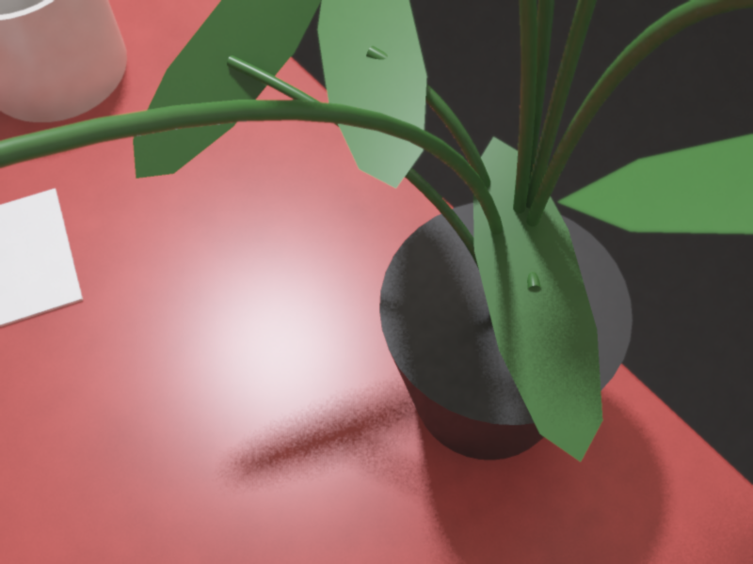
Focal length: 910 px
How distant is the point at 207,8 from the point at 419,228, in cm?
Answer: Roughly 25.2 centimeters.
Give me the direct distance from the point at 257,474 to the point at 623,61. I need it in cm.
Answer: approx 26.9 centimeters
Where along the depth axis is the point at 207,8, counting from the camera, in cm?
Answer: The point at 207,8 sits about 53.5 centimeters away.
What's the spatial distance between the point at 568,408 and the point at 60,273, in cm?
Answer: approx 28.4 centimeters
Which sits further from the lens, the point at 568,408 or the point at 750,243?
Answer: The point at 750,243.
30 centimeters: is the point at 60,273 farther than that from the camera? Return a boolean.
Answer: true
